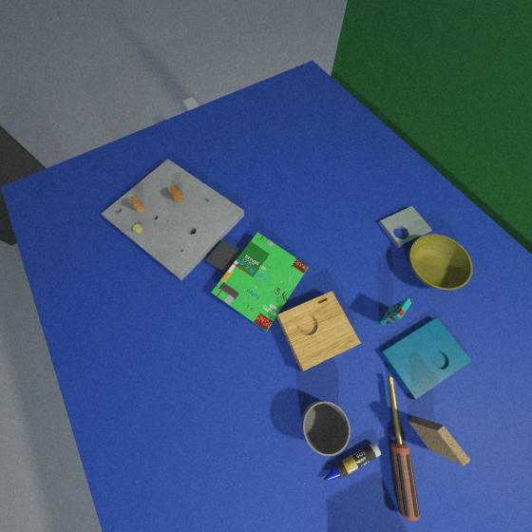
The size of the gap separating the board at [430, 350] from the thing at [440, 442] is 22 millimeters.
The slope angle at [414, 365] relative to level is 0 deg.
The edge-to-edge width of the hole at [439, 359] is 27 millimeters.
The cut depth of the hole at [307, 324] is 5 millimeters.
